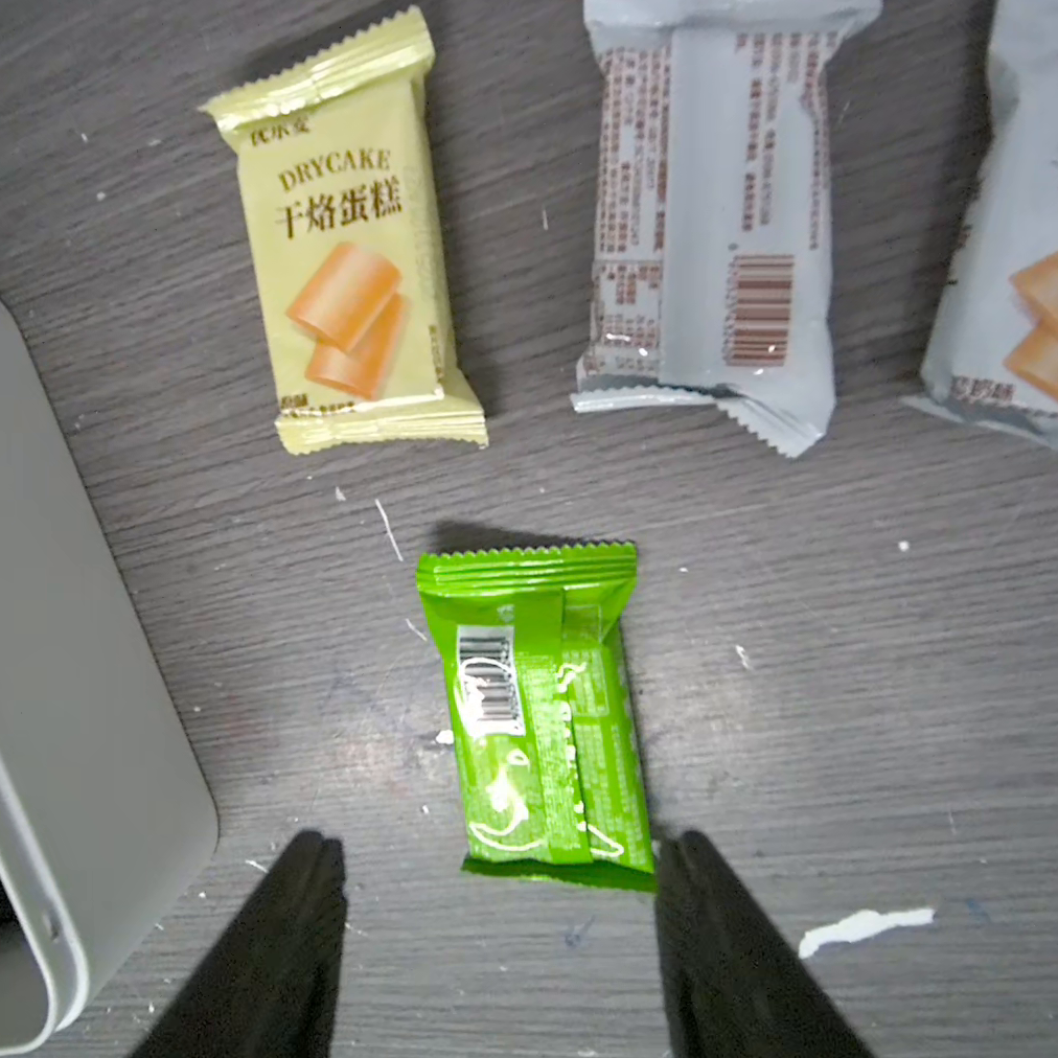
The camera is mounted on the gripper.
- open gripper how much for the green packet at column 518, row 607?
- 4.5 cm, roughly.
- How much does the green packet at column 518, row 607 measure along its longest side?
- Best guess, 8.0 cm.
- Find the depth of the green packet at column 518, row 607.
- I'd estimate 17.3 cm.
